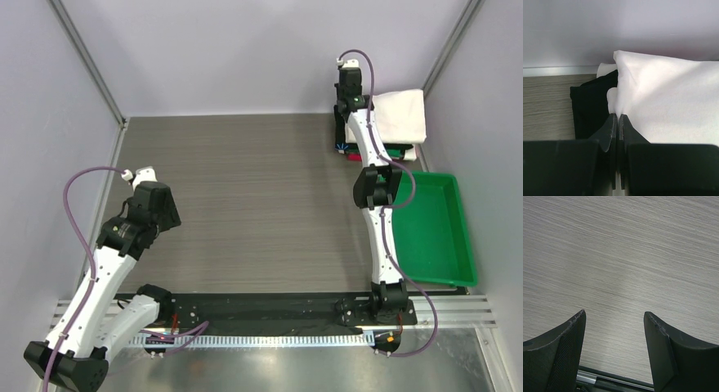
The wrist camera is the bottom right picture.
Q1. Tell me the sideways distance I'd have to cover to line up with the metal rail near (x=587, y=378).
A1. 0.065 meters left.

